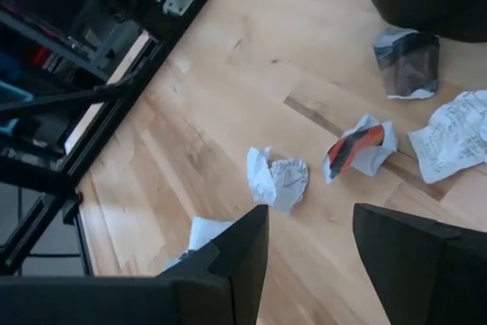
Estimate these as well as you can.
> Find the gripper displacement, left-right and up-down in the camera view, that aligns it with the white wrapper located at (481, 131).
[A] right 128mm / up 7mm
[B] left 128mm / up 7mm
A
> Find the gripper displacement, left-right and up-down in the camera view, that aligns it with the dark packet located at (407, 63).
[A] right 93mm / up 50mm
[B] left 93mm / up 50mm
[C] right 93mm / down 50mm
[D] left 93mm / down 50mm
A
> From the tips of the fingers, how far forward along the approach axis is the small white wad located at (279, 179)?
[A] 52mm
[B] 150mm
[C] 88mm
B
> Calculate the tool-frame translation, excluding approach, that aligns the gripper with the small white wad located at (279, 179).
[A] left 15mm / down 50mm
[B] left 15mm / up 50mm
A
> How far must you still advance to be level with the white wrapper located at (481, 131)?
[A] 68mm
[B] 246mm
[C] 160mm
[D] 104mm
D
